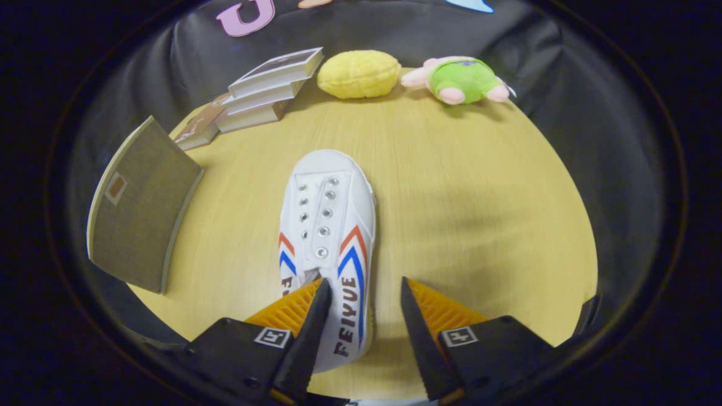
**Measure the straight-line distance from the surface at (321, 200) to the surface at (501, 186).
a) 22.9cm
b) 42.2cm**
a)

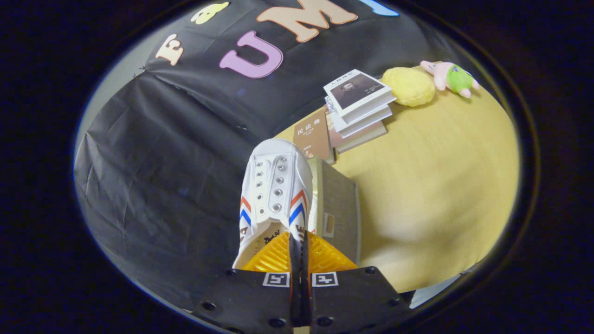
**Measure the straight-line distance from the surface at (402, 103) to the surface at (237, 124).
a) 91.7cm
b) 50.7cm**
a)

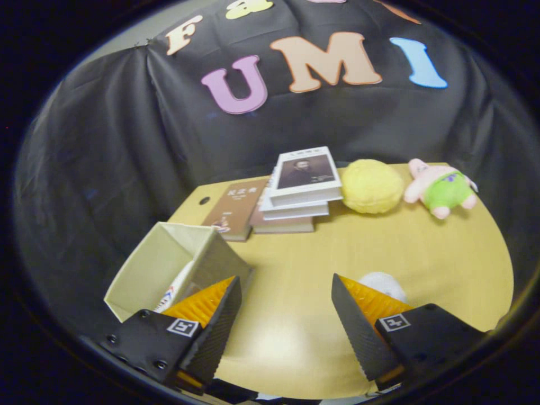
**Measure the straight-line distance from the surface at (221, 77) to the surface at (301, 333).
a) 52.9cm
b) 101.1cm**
b)

